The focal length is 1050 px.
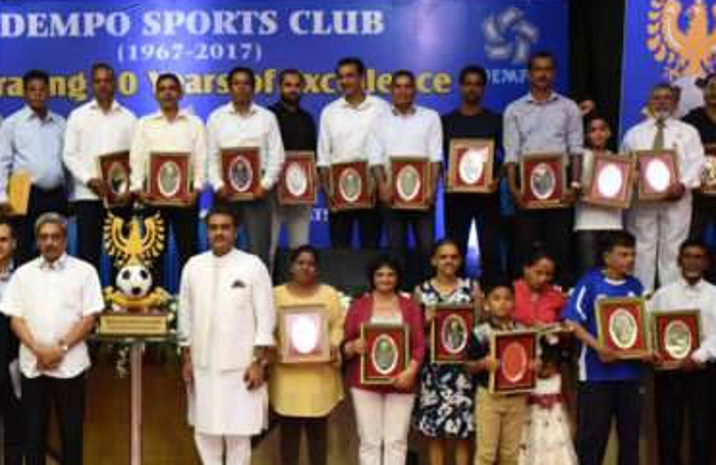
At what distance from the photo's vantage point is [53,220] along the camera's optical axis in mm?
5494

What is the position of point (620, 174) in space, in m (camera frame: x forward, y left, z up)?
(6.99, -1.63, 0.35)

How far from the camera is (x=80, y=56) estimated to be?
9.77m

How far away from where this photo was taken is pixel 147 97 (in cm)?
982

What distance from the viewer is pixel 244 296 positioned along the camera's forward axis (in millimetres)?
5835

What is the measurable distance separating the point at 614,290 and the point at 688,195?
4.65ft

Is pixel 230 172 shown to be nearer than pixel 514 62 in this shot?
Yes

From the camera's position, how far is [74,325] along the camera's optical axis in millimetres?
5526

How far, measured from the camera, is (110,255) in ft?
22.9

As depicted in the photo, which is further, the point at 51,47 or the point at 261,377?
the point at 51,47

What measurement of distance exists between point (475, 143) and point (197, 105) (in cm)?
381

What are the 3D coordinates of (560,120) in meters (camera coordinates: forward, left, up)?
(7.21, -1.30, 0.72)

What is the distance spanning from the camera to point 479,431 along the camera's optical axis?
5.88m

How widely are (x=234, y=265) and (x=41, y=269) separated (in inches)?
42.3

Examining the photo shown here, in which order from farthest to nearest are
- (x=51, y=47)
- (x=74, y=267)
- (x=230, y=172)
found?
1. (x=51, y=47)
2. (x=230, y=172)
3. (x=74, y=267)

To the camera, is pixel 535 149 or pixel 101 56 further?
pixel 101 56

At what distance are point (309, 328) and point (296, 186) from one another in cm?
134

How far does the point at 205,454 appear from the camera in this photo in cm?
584

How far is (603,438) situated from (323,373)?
5.32ft

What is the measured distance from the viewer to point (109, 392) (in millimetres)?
6465

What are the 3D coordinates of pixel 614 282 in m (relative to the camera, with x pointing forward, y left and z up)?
(6.21, -1.43, -0.30)

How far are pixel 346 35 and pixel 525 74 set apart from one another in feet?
5.63

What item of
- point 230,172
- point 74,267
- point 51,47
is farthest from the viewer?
point 51,47
